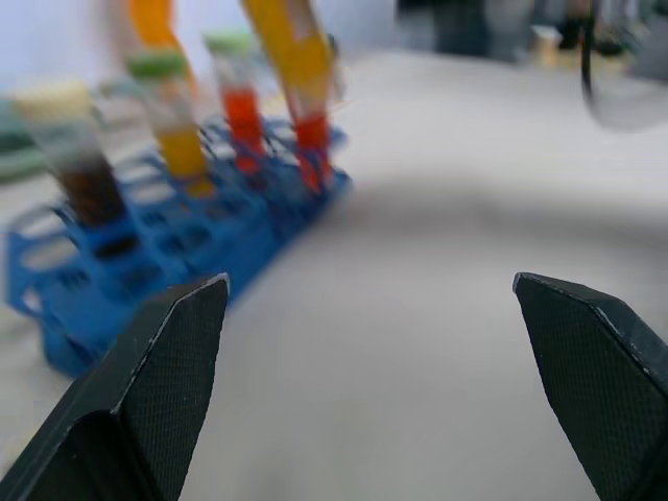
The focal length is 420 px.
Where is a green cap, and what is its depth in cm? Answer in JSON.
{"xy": [161, 63], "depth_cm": 23.9}
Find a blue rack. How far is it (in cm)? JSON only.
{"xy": [231, 232], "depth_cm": 22.7}
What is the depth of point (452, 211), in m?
0.308
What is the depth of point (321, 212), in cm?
32.0
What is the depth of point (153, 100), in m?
0.250
